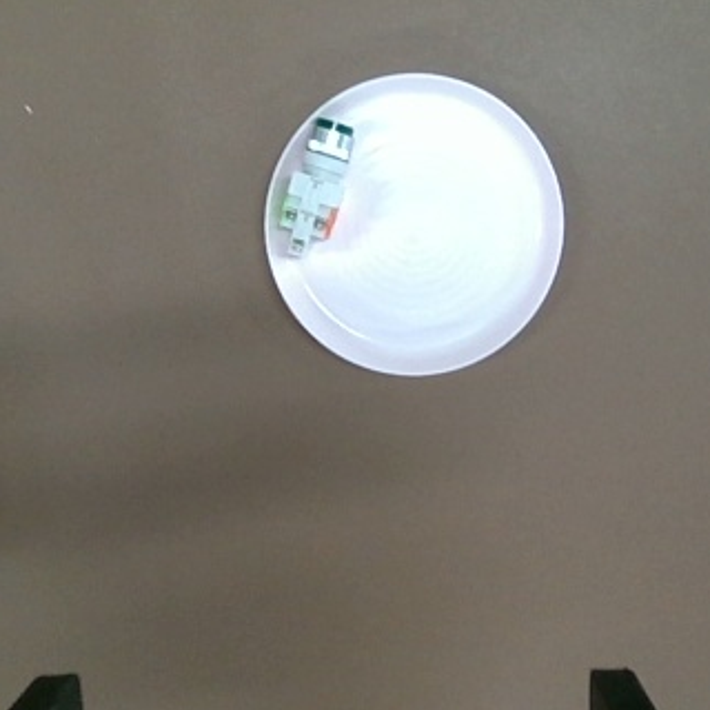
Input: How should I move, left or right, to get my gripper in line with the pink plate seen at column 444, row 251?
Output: Right.
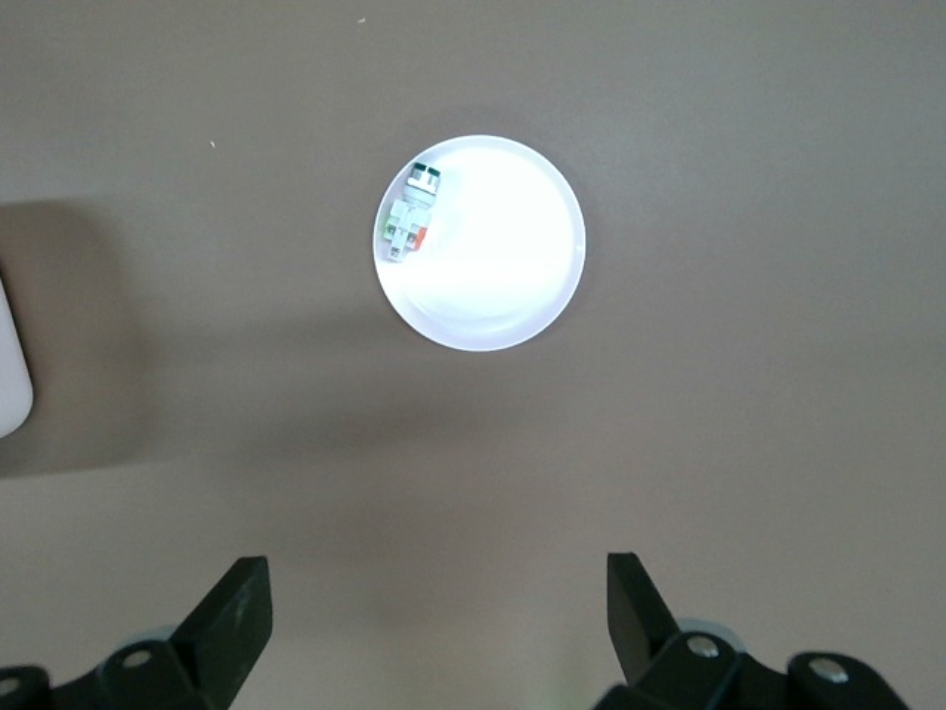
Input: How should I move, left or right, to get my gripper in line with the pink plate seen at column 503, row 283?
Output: Right.
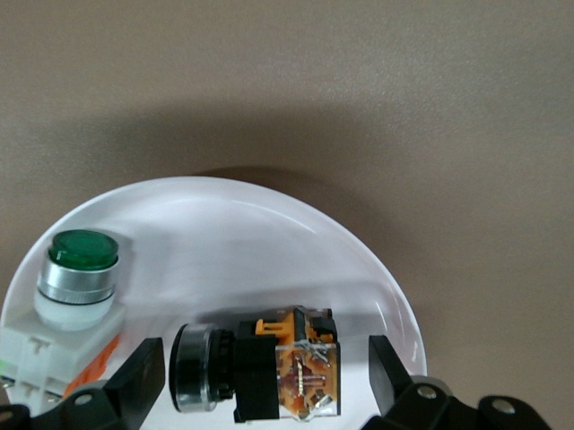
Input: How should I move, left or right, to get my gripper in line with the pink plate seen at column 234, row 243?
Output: Left.
